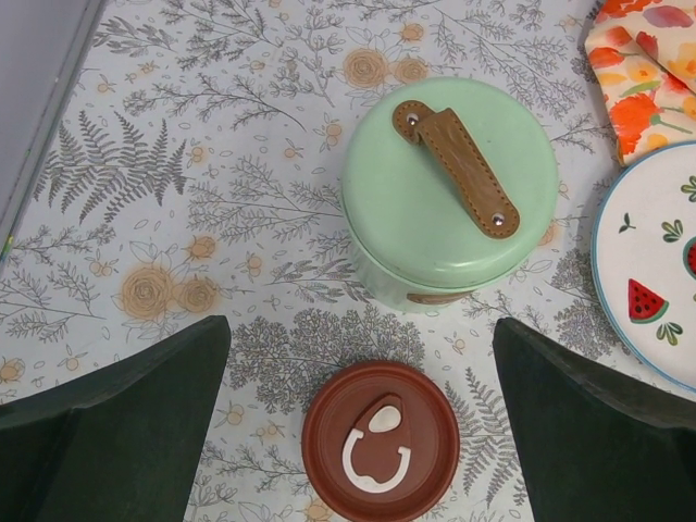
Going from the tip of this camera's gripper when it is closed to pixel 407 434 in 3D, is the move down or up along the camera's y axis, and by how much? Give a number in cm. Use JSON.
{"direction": "down", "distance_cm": 10.4}

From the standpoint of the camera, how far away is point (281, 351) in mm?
364

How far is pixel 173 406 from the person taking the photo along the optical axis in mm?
109

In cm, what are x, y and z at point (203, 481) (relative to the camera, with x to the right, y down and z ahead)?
(-10.6, 16.3, 34.6)

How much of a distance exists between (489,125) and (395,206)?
0.204 feet

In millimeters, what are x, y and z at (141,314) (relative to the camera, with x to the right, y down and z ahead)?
(-162, 42, 374)

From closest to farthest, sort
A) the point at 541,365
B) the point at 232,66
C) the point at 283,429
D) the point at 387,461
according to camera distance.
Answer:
the point at 541,365, the point at 387,461, the point at 283,429, the point at 232,66

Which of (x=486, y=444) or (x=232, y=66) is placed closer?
(x=486, y=444)

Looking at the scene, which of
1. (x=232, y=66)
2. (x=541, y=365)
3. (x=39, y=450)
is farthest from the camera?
(x=232, y=66)

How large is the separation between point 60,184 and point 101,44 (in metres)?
0.134

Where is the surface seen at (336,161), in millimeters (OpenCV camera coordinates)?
(-9, -83, 395)

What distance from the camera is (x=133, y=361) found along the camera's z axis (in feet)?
0.342

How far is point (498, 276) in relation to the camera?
0.223m

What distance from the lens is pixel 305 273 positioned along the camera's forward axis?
37.6 centimetres

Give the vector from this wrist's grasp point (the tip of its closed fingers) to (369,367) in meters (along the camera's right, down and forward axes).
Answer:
(0.011, 0.057, 0.193)

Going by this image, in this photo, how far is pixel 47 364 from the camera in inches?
14.50

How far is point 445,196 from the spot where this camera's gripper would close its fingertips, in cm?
9.5

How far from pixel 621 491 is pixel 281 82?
403mm

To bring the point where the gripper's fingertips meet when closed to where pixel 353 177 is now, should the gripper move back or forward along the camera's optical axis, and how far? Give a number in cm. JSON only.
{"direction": "forward", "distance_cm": 7.6}

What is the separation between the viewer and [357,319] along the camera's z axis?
36.7cm

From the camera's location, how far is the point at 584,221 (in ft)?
1.238

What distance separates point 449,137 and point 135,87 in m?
0.325

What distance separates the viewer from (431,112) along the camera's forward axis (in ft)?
0.735

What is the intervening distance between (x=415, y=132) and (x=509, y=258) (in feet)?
0.237

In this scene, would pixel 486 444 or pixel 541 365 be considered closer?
pixel 541 365

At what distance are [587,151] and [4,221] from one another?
49.3 cm

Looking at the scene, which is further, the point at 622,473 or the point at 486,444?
the point at 486,444
